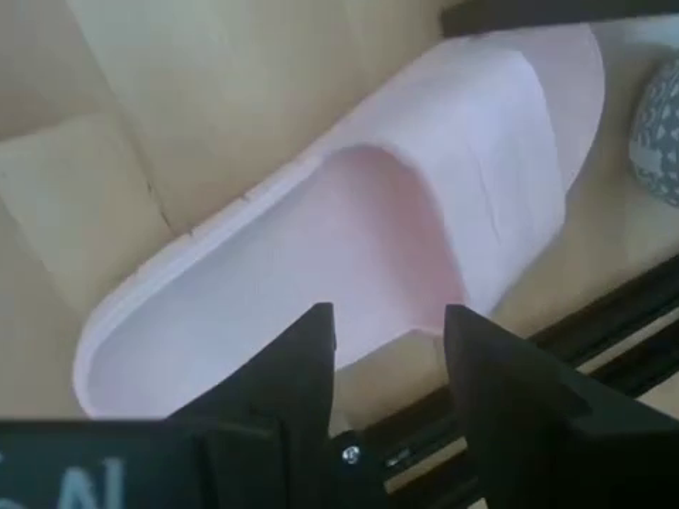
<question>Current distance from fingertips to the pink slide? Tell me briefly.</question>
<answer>My estimate: 8.0 centimeters.</answer>
